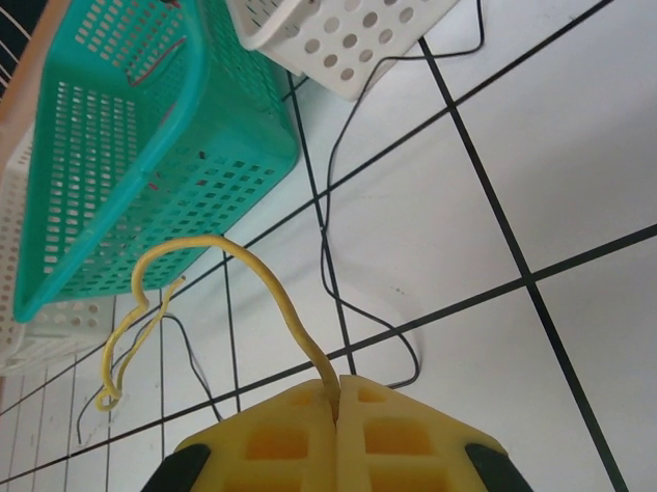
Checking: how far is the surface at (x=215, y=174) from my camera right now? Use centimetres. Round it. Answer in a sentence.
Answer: The camera sees the surface at (x=215, y=174) at a depth of 25 cm.
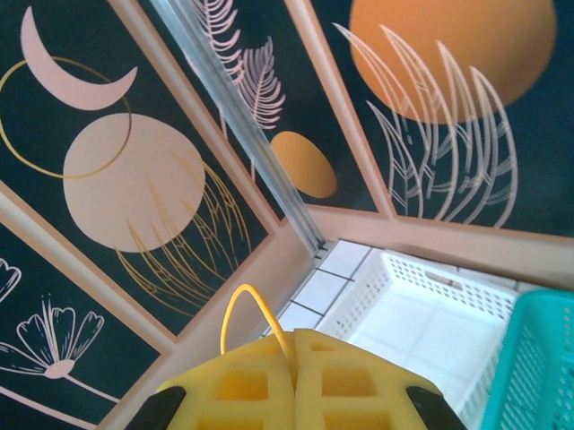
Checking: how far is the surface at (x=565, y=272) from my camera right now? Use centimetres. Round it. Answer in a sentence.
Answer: The camera sees the surface at (x=565, y=272) at a depth of 53 cm.
